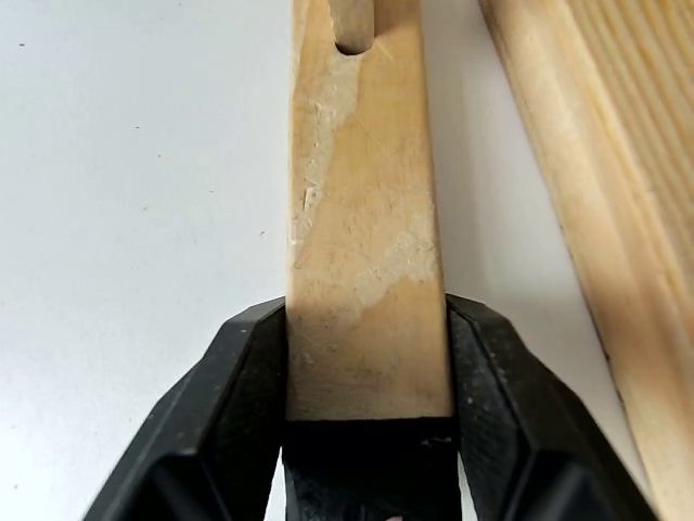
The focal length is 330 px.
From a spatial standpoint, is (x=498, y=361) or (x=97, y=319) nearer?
(x=498, y=361)

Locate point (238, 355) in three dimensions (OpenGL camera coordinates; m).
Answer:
(-0.023, -0.014, -0.062)

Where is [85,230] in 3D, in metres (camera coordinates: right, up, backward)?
(-0.085, 0.016, -0.103)

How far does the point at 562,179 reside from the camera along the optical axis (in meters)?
0.101

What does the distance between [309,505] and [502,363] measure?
0.052 meters

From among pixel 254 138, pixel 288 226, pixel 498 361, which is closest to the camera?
pixel 498 361

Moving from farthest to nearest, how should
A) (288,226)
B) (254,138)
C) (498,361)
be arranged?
1. (254,138)
2. (288,226)
3. (498,361)

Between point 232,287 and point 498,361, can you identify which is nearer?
point 498,361

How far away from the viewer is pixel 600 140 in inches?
3.28

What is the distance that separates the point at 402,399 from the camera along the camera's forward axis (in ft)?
0.242

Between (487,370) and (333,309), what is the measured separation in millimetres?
36

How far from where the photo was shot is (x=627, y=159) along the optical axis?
0.256 feet

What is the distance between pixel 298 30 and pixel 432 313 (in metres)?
0.087

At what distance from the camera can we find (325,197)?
0.085 meters

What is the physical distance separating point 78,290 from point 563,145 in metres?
0.150

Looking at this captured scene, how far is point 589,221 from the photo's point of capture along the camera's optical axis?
0.094 meters

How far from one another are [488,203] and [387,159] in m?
0.040

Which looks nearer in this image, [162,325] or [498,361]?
[498,361]

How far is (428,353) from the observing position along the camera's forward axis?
75 mm

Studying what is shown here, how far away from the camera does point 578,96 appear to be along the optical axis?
0.087 meters

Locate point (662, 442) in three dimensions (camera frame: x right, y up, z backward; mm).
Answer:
(79, -42, -84)

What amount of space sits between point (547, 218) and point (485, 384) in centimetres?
7.0

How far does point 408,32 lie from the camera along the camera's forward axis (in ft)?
0.299
